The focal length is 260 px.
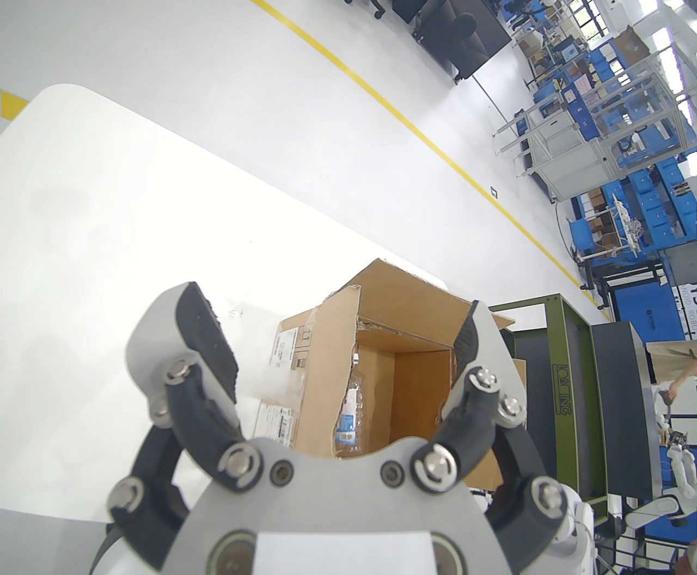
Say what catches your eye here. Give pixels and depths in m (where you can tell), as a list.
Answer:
- torn box wall (321, 380): 0.271 m
- water bottle (349, 415)

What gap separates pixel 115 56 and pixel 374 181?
1.389 m

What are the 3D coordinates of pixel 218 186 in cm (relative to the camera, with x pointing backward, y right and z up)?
(-48.0, -22.7, 19.6)

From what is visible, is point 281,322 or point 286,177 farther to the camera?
point 286,177

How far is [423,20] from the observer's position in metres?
2.466

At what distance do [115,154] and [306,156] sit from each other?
45.20 inches

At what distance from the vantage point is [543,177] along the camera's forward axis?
343.9 cm

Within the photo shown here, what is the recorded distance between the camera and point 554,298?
894 mm

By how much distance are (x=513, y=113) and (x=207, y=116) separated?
443.2cm

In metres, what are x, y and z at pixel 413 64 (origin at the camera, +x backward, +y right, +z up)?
(-2.389, 0.714, 2.181)

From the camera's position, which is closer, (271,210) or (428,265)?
(271,210)

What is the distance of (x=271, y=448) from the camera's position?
0.062m

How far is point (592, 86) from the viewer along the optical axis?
3.236m

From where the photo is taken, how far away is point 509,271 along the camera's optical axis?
247.8cm

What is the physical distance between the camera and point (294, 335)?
1.300 ft

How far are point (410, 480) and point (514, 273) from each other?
3029 mm

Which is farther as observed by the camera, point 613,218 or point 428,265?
point 613,218

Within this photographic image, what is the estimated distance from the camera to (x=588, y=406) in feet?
3.024
